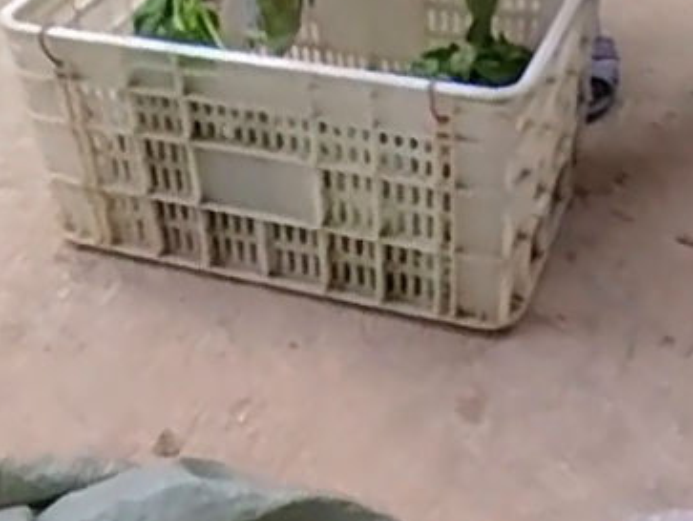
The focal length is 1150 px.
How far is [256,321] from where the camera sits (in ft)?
4.205

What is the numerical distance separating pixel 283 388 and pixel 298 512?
0.394m

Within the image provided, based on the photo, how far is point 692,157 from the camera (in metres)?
1.468

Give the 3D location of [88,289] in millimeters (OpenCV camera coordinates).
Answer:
(-296, 33, 1323)

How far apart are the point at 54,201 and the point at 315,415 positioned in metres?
0.450

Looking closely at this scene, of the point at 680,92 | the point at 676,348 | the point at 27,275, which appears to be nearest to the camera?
the point at 676,348

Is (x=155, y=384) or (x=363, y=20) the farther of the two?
(x=363, y=20)

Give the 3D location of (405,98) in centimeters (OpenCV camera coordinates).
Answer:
(5.7, -15.5, 109.7)

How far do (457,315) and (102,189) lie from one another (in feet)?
1.402

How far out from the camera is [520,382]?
1189 mm

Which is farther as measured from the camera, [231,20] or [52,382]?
[231,20]

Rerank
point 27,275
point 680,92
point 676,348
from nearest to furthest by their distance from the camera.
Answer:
point 676,348 < point 27,275 < point 680,92

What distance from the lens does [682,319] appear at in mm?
1245

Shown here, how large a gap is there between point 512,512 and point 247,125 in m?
0.466

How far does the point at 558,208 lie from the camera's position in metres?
1.338

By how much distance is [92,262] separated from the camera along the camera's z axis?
1.367 metres

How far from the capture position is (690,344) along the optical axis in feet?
3.975

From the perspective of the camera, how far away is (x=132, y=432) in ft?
3.845

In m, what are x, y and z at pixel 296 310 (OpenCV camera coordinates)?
(-0.056, 0.056, 1.294)

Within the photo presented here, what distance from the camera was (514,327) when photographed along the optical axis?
4.101ft

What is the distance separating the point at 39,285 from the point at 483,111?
585 millimetres

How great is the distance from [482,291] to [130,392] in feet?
1.261

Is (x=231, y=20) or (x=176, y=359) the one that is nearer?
(x=176, y=359)
